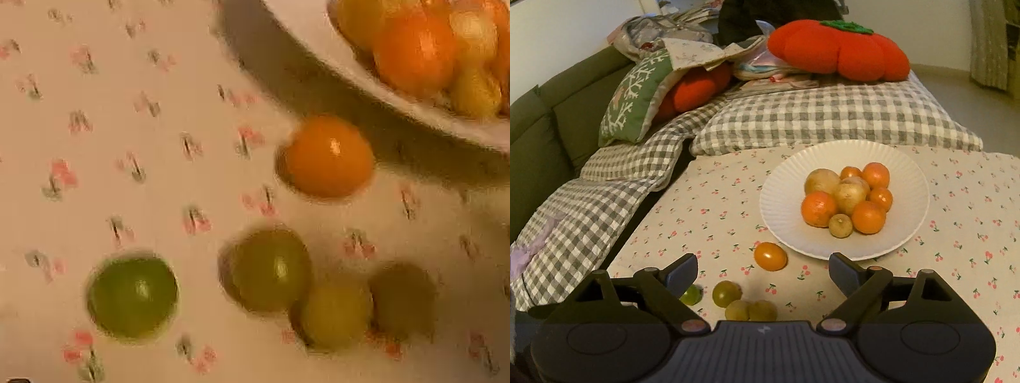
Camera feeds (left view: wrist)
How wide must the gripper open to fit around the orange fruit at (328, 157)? approx. 37 mm
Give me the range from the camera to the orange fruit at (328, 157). approx. 258 mm
